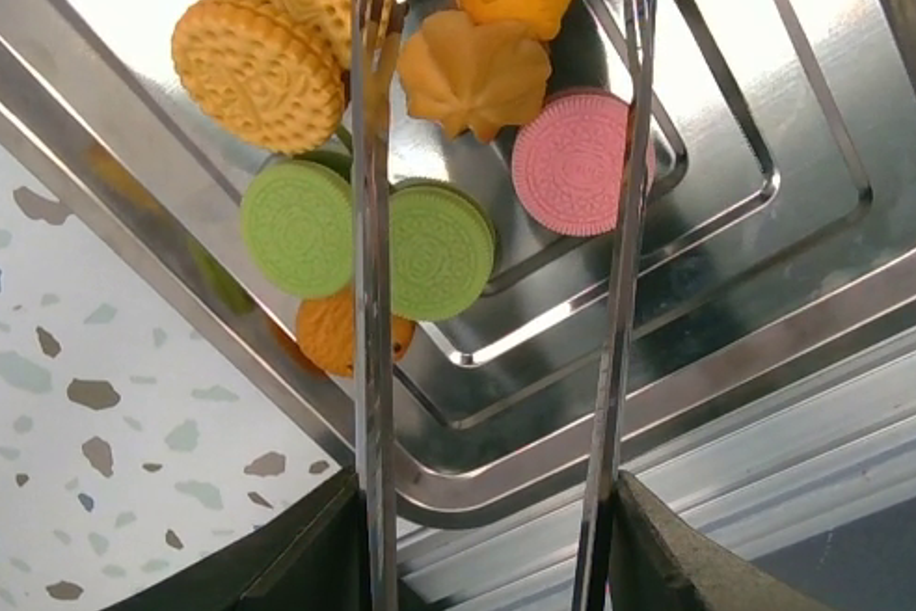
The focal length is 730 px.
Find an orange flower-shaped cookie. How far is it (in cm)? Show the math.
Pixel: (471, 75)
Opposite edges: (399, 63), (544, 91)
Size in pixels = √((544 − 399)² + (91 − 63)²) = 148 px
Actual size ≈ 4.1 cm
Depth = focal length × actual size ÷ size in pixels = 730 × 4.1 ÷ 148 = 20.2 cm
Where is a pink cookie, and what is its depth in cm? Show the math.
Pixel: (566, 157)
Opposite edges: (560, 232), (575, 91)
Size in pixels = √((575 − 560)² + (232 − 91)²) = 142 px
Actual size ≈ 4.4 cm
Depth = focal length × actual size ÷ size in pixels = 730 × 4.4 ÷ 142 = 22.6 cm
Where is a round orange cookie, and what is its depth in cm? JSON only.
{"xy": [326, 317], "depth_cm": 25.5}
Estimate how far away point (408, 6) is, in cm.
20.4
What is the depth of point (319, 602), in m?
0.104
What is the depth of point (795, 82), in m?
0.215
